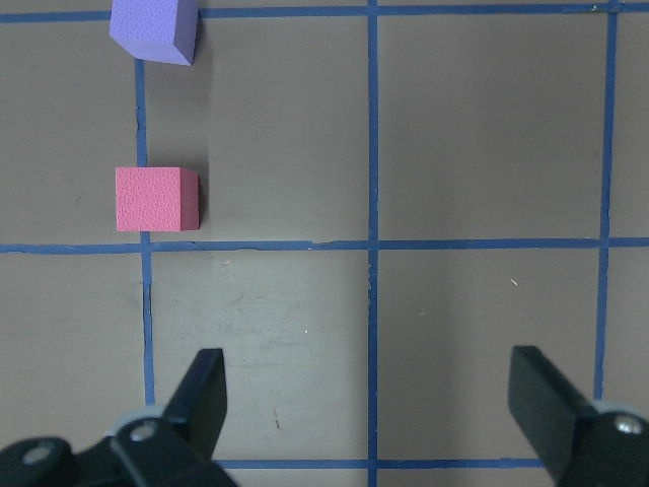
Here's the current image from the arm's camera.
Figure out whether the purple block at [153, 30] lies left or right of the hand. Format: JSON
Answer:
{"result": "left"}
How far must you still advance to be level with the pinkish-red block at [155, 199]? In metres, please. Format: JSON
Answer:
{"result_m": 0.286}
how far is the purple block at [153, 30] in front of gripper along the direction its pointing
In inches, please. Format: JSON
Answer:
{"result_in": 11.8}
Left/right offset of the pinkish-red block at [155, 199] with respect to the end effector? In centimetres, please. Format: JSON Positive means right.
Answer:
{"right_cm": -18.2}
